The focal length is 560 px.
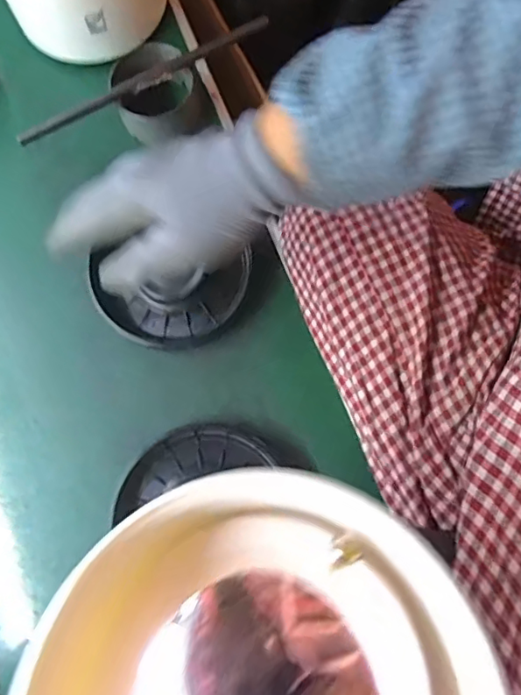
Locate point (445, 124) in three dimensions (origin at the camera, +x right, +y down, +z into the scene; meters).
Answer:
(0.089, -0.107, 0.258)

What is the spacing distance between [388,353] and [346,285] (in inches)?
2.40

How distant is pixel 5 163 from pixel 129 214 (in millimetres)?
278

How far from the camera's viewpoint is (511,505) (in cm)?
27.5

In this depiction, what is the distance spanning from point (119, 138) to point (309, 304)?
0.233m

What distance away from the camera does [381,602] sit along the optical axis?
0.232 metres

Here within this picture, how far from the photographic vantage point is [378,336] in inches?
16.15

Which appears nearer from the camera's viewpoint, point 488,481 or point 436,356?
point 488,481

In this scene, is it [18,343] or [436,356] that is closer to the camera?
[436,356]

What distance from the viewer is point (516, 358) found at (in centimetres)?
32.4

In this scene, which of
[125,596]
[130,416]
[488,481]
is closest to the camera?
[125,596]

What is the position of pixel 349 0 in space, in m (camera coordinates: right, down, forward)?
(0.109, -0.423, 0.636)

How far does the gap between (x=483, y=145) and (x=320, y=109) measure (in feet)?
0.265

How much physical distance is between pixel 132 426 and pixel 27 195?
9.32 inches

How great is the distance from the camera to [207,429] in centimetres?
47.5

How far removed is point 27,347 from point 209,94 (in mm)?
287

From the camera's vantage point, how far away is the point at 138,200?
308 mm

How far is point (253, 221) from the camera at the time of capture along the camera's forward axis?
301mm

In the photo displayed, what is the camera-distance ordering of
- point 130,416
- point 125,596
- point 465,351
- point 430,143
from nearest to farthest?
point 125,596 < point 430,143 < point 465,351 < point 130,416

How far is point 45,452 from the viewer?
18.66 inches

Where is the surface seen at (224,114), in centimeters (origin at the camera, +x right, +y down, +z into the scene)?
(-3.4, -22.2, 50.8)

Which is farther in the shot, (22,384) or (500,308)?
(22,384)

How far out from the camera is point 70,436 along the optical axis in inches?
18.76
